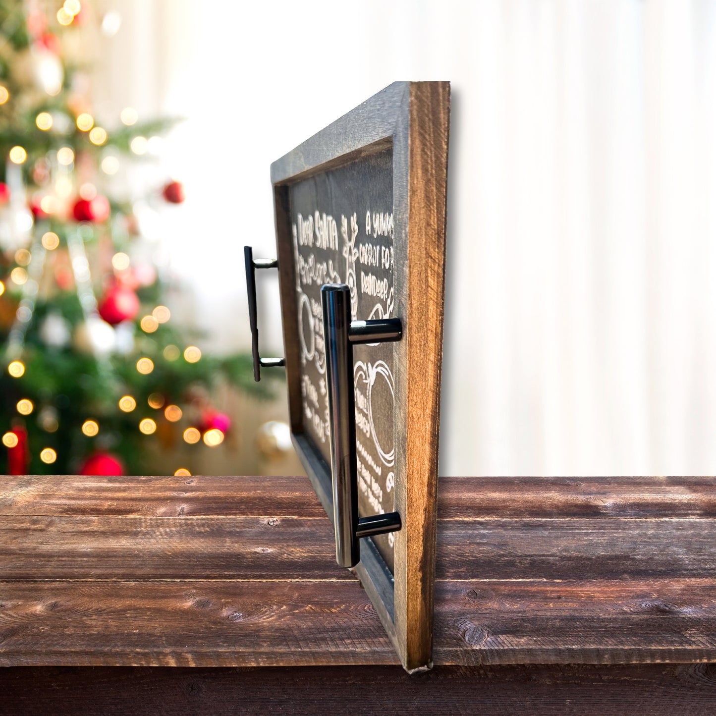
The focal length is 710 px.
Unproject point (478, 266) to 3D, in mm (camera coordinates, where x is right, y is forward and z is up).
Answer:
(401, 2375, 306)

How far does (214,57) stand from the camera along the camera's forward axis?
2340mm

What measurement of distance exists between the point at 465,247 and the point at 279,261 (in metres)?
1.47

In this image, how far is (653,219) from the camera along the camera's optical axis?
7.63 ft

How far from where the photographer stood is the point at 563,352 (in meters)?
2.40

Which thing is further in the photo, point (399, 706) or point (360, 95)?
point (360, 95)

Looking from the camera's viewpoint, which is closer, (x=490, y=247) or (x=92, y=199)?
(x=92, y=199)

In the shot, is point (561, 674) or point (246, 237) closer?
point (561, 674)

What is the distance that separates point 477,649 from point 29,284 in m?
1.76

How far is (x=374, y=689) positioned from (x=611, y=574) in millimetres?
229

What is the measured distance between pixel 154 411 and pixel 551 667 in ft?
5.65

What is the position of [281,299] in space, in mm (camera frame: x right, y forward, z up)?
(-108, 1005, 83)

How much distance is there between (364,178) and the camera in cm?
53

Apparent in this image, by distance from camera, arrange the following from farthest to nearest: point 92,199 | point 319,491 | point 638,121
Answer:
point 638,121 > point 92,199 > point 319,491

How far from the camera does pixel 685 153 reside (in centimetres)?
230

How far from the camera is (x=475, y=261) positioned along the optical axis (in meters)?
2.37

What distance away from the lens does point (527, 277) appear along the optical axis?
2.38 meters

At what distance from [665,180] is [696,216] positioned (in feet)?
0.51

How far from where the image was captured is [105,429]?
2035mm

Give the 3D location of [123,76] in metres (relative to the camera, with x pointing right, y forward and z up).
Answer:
(-0.78, 2.36, 0.93)

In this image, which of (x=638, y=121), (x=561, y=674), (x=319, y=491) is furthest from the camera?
(x=638, y=121)

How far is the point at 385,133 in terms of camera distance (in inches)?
16.6

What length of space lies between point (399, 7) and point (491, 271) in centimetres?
89
